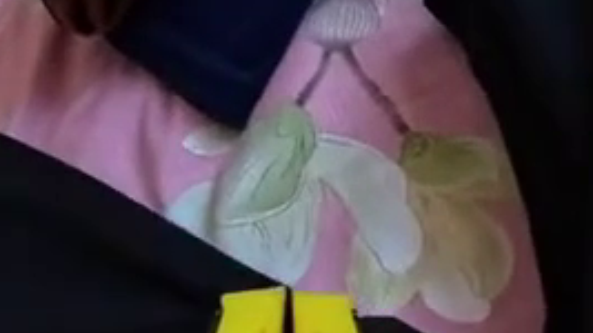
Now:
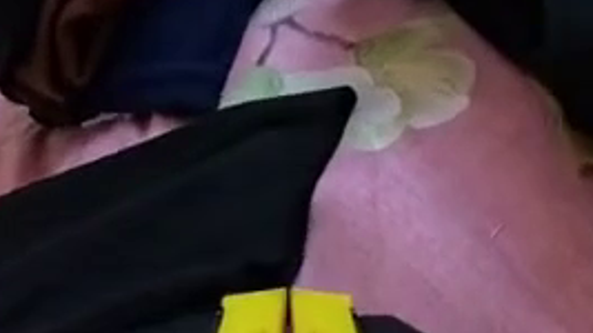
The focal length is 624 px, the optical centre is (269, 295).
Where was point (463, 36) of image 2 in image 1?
[518, 200]
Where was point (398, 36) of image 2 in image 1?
[454, 153]
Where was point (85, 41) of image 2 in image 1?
out of view
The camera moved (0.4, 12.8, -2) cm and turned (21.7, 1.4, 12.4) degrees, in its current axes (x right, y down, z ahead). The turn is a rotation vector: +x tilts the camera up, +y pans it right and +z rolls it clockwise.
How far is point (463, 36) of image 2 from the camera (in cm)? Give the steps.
Same point in image 1: (518, 200)
Lens distortion: too large to triangulate
Estimated depth ≈ 22.4 cm
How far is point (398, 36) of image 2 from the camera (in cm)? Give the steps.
Same point in image 1: (454, 153)
Lens distortion: too large to triangulate
Estimated depth ≈ 24.6 cm
